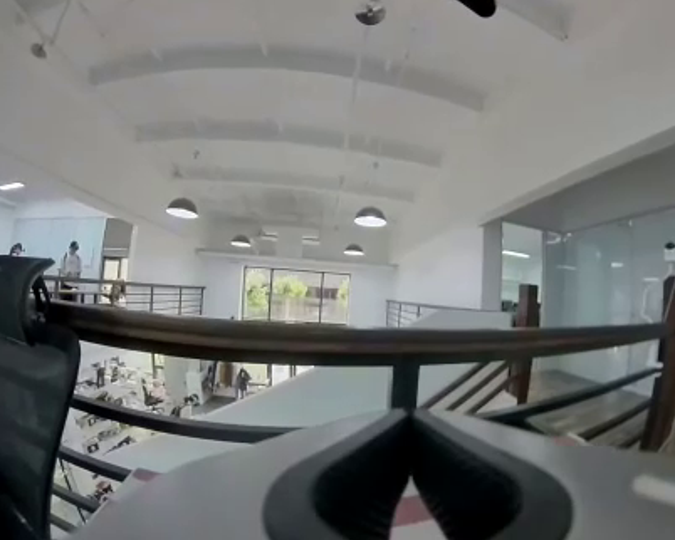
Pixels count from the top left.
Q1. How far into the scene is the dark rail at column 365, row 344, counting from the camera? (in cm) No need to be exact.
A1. 48 cm

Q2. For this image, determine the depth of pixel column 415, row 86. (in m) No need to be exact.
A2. 2.60 m

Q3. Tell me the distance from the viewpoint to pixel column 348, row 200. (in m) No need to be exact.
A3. 5.45 m

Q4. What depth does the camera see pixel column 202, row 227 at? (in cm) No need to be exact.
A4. 626 cm

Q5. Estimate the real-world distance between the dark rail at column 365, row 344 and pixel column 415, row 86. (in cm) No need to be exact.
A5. 329 cm

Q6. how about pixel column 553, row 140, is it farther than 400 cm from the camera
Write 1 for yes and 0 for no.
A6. 0

